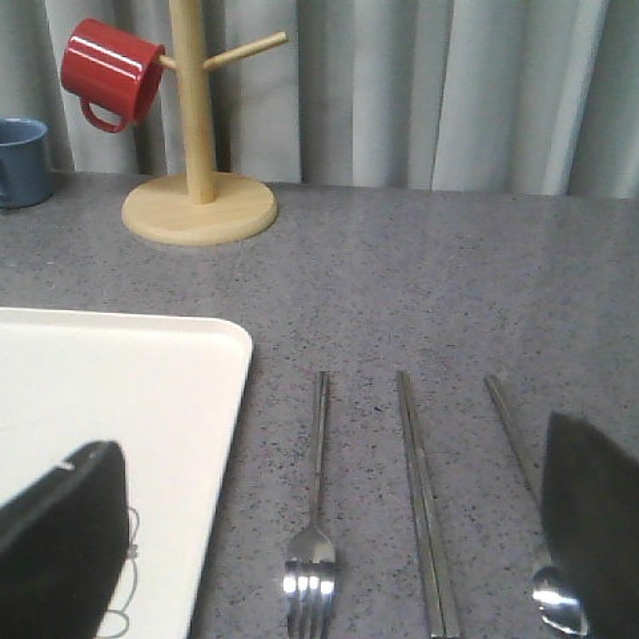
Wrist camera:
Would you say the end effector should go up or down, in its camera view, to point directly at the fork seen at (309, 566)?
down
left or right of the gripper, the fork seen at (309, 566)?
left
Report the depth value at the fork seen at (309, 566). Measure in millimetres. A rough figure will do. Spell it out.
three hundred twenty-three millimetres
Give me the fingertip distance to the white plate seen at (9, 386). Measure in millimetres. A rough figure will do. Spell it out.
three hundred seventy-three millimetres
How far in the gripper's pointing direction does the spoon seen at (561, 609) lie beyond the fingertips, in millimetres? A rough figure will do. Spell it out.
one hundred forty-four millimetres
Left or right: where is the spoon seen at (561, 609) relative to the jaws?
right
